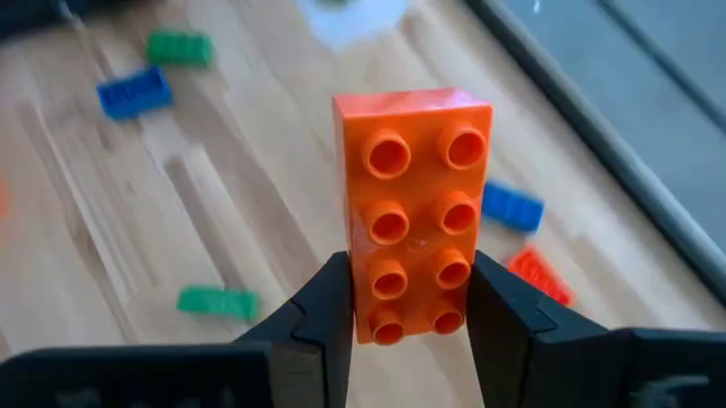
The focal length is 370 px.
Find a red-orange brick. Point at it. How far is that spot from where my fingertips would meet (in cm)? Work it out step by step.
Where the fingertips would meet: at (405, 268), depth ~ 10.9 cm
Red-orange brick: at (414, 210), depth ~ 8.3 cm
Ahead = object depth - fingertip depth = 8.3 - 10.9 = -2.6 cm
Right of the fingertips ~ 0.0 cm
Down from the fingertips ~ -1.7 cm
Total distance = sqrt(ahead**2 + right**2 + down**2) = sqrt((-2.6)**2 + 0.0**2 + (-1.7)**2) = 3.1 cm
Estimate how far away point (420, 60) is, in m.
0.446
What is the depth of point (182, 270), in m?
0.353
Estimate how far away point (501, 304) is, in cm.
7.3
